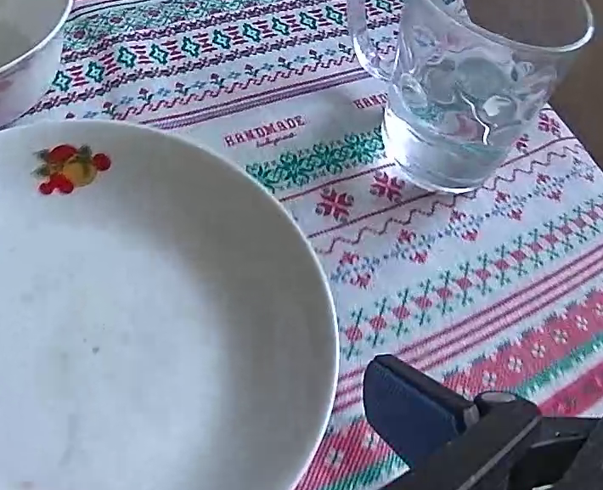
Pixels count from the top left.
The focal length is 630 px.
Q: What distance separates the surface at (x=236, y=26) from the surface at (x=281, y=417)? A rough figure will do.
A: I'd say 22 cm.
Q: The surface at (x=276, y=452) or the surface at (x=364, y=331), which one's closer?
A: That would be the surface at (x=276, y=452).
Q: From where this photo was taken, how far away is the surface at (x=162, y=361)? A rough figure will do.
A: The camera is 23 cm from the surface at (x=162, y=361).
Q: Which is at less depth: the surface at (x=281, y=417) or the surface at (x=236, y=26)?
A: Pretty sure it's the surface at (x=281, y=417).
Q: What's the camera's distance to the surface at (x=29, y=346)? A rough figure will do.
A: I'd estimate 22 cm.
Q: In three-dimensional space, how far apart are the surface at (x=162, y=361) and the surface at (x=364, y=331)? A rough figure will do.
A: About 8 cm.
